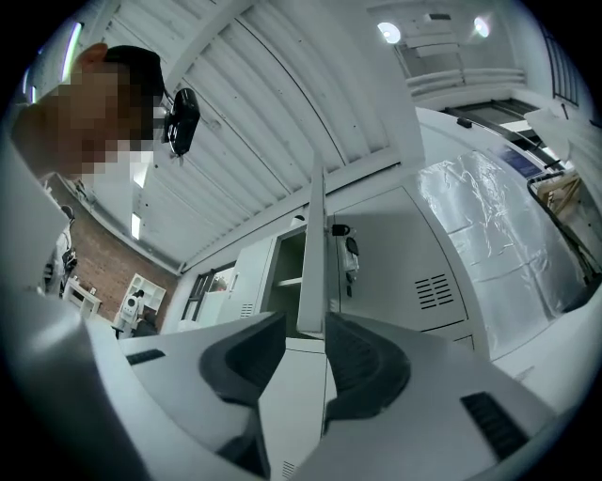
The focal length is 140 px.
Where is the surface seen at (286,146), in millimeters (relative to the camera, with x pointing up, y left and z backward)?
(983, 164, -1294)

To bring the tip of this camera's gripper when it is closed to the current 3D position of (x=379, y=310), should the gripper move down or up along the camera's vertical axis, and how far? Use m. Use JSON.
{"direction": "down", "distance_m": 0.092}

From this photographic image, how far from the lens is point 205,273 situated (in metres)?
3.441

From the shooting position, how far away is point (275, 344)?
8.6 centimetres

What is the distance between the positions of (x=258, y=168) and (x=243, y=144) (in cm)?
31.9

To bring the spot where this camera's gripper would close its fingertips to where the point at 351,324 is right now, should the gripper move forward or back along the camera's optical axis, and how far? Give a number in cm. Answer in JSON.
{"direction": "back", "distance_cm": 2.5}

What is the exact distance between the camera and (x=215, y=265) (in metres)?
2.981

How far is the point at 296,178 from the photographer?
157.8cm

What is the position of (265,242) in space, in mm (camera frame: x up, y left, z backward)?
(-5, 186, -711)

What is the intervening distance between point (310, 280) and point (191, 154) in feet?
6.895

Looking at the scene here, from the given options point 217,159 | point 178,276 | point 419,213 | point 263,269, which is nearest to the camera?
point 419,213

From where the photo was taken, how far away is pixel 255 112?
102.3 cm

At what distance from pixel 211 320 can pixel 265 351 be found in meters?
2.886

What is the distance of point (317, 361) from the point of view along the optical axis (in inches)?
10.53

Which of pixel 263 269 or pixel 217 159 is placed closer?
pixel 263 269

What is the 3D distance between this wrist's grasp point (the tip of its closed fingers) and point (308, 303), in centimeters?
1.8

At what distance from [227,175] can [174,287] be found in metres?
4.171

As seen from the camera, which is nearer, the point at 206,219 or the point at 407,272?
the point at 407,272

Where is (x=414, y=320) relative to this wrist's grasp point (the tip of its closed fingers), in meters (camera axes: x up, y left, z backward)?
(-0.098, -0.221, -0.104)

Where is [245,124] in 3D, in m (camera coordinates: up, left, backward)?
(1.156, 0.554, -1.111)

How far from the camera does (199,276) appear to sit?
11.738ft

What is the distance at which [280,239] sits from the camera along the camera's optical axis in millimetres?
678

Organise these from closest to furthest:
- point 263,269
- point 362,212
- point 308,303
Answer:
1. point 308,303
2. point 362,212
3. point 263,269

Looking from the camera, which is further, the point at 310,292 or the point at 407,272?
the point at 407,272

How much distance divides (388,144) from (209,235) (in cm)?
320.5

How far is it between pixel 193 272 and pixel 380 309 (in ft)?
15.566

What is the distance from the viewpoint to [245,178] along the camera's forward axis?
1.598 m
